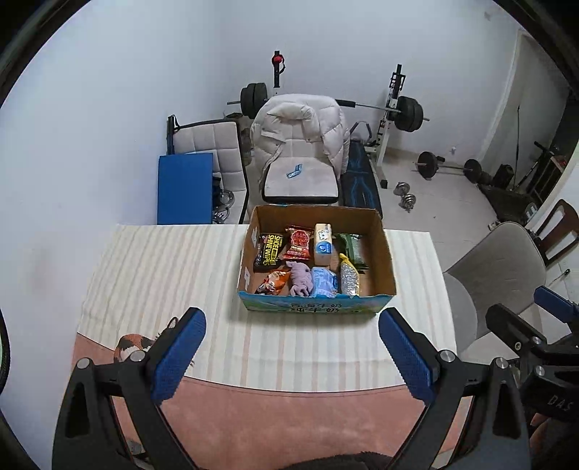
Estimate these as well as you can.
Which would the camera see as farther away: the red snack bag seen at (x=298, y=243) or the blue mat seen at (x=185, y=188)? the blue mat
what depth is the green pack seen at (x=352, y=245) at roughly 21.9 in
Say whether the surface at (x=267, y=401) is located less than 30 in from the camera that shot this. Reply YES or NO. YES
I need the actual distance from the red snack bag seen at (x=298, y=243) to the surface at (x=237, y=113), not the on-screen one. roughly 66.2 in
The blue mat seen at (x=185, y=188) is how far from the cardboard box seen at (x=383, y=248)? roughly 36.1 in
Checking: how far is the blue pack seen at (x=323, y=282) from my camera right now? roughly 20.1 in
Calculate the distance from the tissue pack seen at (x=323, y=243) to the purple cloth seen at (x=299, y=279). roughly 4.3 in
